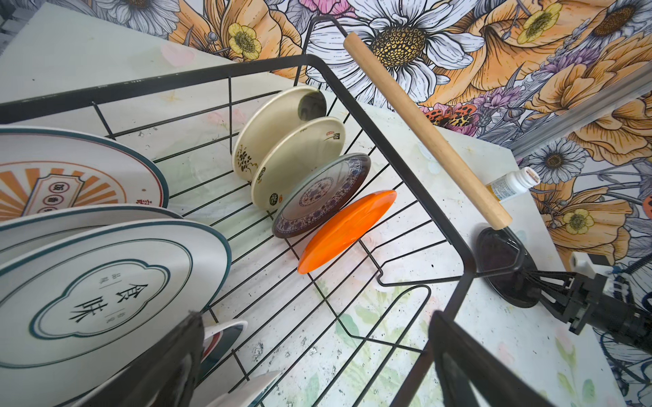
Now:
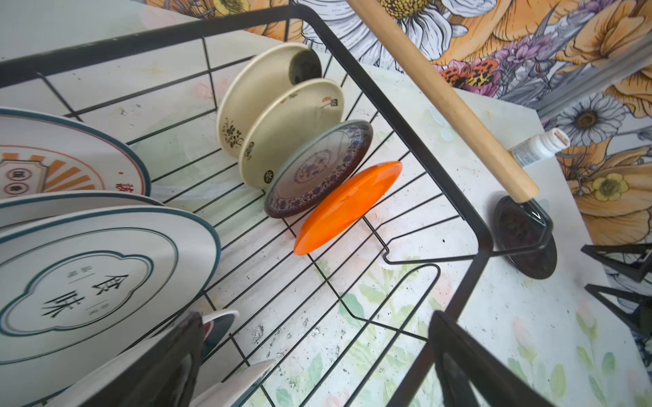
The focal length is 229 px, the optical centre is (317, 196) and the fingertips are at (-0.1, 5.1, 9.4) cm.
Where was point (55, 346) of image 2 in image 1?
[72, 353]
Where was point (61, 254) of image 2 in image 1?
[99, 260]
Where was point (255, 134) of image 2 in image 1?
[269, 160]
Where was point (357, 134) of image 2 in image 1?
[356, 165]
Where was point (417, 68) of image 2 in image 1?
[405, 107]
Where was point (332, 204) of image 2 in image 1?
[334, 226]
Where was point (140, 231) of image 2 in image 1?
[164, 242]
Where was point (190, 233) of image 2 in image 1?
[206, 245]
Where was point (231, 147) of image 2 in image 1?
[241, 170]
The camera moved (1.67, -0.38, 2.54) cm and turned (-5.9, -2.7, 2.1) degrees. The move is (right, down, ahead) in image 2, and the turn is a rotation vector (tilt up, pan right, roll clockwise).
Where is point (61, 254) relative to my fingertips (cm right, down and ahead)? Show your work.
In image 1: (99, 260)
Lens distortion: small
With the camera's turn undone = (99, 260) rotated by (5.9, 2.7, -2.1) degrees = (125, 240)
Parallax in x = 125 - 61 = 64 px
Pixels from centre = 125 - 317 = -192 px
Depth = (focal length * move right - pixels from centre * move ahead) / parallax = (229 * 1.67 - (-192) * 2.54) / 64 = (382.43 - (-487.68)) / 64 = 870.11 / 64 = 13.6 cm
Right of the camera = (x - centre x) * depth / focal length = (61 - 317) * 13.6 / 229 = -15.2 cm
Down from the camera = (y - centre y) * depth / focal length = (254 - 196) * 13.6 / 229 = 3.4 cm
Offset = (right, down, depth) - fingertips = (-15.2, 3.4, 13.6) - (-0.1, 5.1, 9.4) = (-15.1, -1.7, 4.2) cm
Would the fingertips close on that exact spot? no
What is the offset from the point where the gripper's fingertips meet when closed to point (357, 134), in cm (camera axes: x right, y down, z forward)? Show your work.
In image 1: (356, 165)
Lens distortion: small, but non-square pixels can throw off triangulation
Estimated depth ~ 25.1 cm
Right of the camera ~ 4.3 cm
Down from the camera ~ -6.3 cm
Offset = (right, down, depth) - fingertips = (4.3, -6.3, 25.1) - (-0.1, 5.1, 9.4) = (4.4, -11.4, 15.7) cm
Would the fingertips close on that exact spot? no
